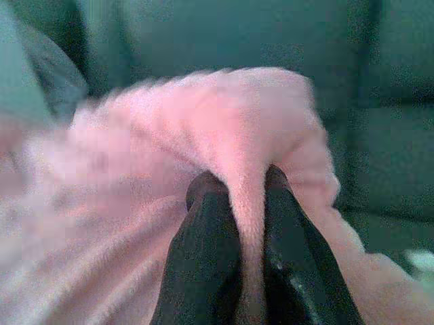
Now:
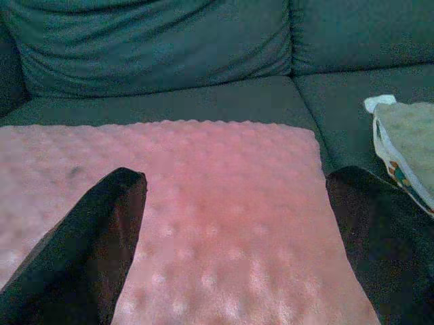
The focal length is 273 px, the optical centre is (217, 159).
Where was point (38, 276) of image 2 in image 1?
on the gripper
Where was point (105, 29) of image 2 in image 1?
hidden
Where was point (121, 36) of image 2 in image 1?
hidden
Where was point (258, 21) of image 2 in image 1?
hidden
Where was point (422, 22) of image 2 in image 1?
out of view
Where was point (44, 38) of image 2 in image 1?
hidden
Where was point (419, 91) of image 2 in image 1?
out of view
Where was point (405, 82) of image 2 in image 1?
out of view
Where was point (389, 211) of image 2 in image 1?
on the gripper
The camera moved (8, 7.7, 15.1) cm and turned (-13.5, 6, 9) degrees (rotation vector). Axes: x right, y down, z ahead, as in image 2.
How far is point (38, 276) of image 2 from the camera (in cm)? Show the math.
Match in image 1: it moves with the camera, so can't triangulate
Estimated depth ≈ 5.3 cm
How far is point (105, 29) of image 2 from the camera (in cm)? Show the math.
Match in image 1: hidden, so can't triangulate
Estimated depth ≈ 42.8 cm
